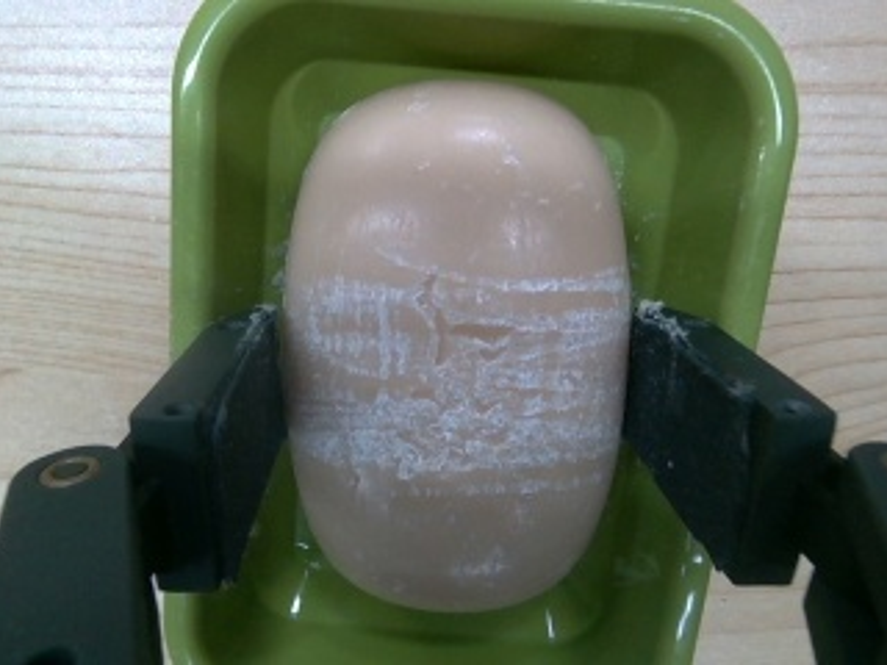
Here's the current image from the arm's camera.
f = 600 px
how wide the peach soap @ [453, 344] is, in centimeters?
about 5 cm
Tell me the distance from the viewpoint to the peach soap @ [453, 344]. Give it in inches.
about 3 in
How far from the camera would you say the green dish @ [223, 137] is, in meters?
about 0.09 m
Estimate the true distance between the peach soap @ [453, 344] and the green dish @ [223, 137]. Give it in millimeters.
about 48 mm
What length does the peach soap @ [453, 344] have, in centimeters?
about 7 cm
